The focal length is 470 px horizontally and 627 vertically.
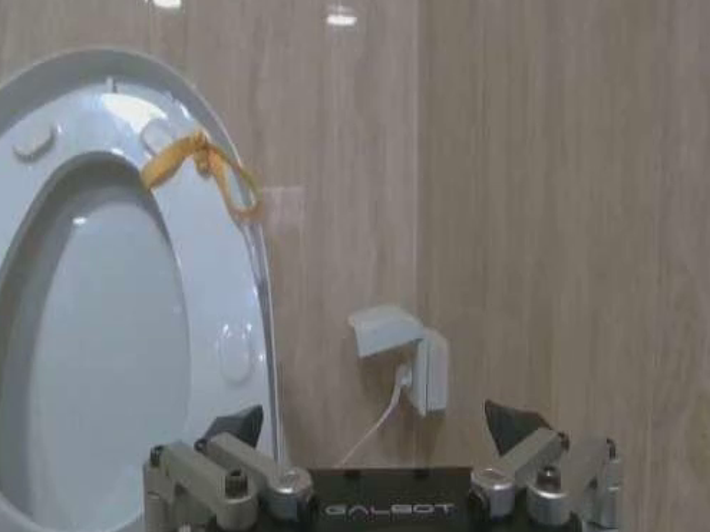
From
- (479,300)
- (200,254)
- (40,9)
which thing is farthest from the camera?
(40,9)

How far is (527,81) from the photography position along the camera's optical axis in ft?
1.683

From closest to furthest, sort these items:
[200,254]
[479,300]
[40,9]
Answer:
1. [200,254]
2. [479,300]
3. [40,9]

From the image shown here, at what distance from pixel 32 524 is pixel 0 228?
0.738 feet

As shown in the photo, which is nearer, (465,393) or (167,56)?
(465,393)

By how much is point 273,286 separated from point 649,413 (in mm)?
581

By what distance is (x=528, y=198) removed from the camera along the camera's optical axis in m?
0.509

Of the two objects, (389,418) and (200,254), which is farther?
(389,418)

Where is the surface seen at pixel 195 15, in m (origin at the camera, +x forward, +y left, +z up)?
(0.774, 0.267, 0.316)

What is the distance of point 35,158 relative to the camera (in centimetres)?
49.4

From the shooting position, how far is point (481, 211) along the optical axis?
24.30 inches

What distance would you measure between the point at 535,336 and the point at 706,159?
0.728 feet

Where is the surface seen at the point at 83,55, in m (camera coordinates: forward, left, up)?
(0.544, 0.321, 0.187)

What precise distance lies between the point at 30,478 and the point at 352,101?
2.039ft

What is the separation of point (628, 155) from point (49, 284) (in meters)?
0.585

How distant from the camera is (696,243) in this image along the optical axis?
31.2cm

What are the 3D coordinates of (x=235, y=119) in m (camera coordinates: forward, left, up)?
(0.789, 0.204, 0.188)

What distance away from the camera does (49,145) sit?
497mm

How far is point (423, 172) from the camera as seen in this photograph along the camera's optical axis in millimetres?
823

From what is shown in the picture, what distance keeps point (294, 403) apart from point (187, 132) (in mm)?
401

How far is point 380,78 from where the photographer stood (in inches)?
32.95

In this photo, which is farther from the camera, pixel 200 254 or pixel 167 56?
pixel 167 56

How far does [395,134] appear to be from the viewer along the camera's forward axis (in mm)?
839
